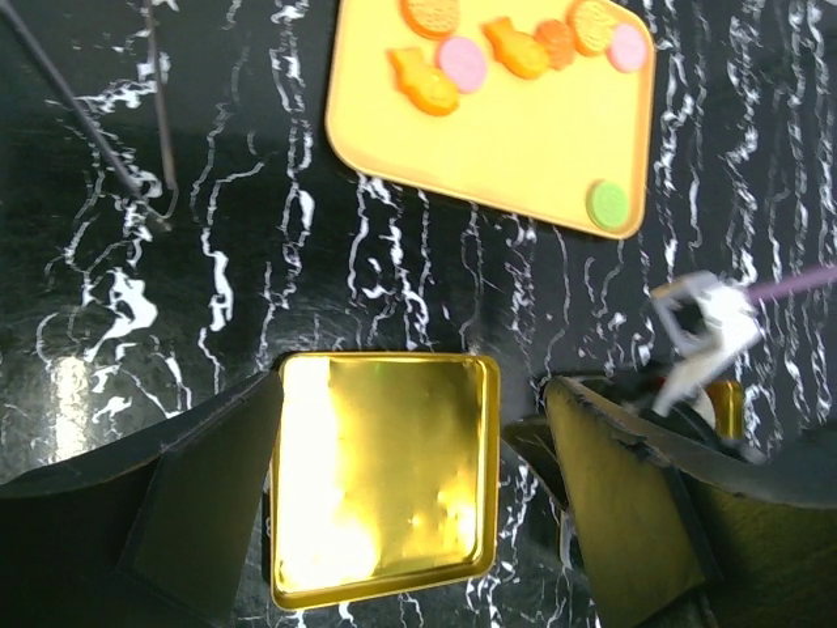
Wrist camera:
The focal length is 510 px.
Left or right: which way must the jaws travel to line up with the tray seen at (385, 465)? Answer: Easy: left.
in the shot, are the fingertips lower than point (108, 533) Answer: No.
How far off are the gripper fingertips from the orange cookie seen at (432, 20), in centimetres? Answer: Close to 35.2 centimetres.
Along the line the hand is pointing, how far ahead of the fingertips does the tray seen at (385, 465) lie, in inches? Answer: 3.3 inches ahead.
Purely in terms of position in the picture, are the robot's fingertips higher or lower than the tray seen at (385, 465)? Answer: In the picture, the robot's fingertips appear higher than the tray seen at (385, 465).
